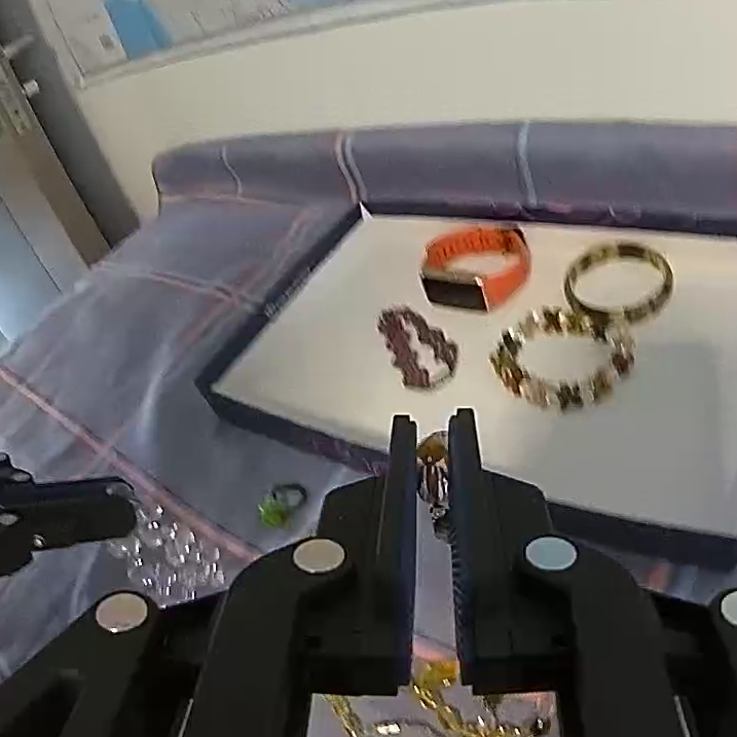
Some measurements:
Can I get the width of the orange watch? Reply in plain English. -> A gripper closing on the orange watch needs an opening of about 6.3 cm.
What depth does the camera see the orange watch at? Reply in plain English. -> In camera coordinates, the orange watch has a depth of 36.3 cm.
